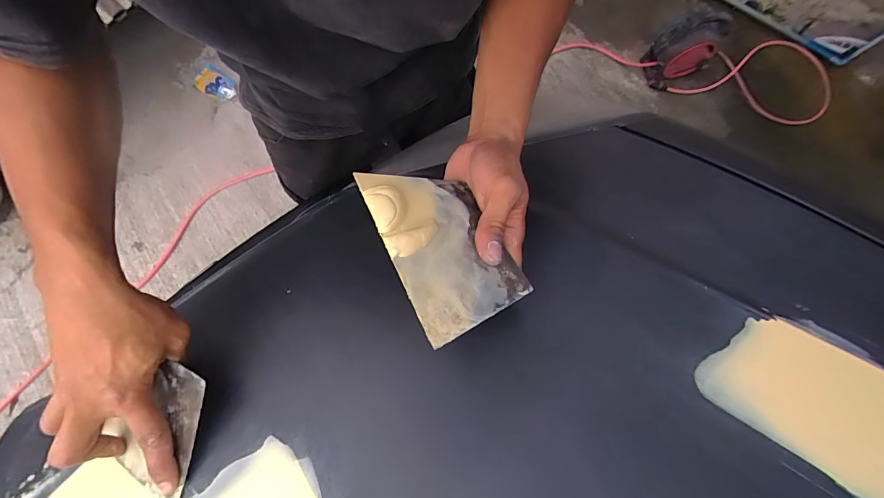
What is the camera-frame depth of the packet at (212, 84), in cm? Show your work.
Opposite edges: (198, 73), (234, 97)
True size parallel to the image plane ≈ 15.4 cm
Size in the image = √((234 − 198)² + (97 − 73)²) = 43 px
Focal length ≈ 410 px
Distance = focal length × true size / size in the image = 410 × 15.4 / 43 = 146.8 cm
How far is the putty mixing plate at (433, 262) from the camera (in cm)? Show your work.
Opposite edges: (355, 173), (454, 339)
True size parallel to the image plane ≈ 14.5 cm
Size in the image = √((454 − 355)² + (339 − 173)²) = 193 px
Distance = focal length × true size / size in the image = 410 × 14.5 / 193 = 30.8 cm
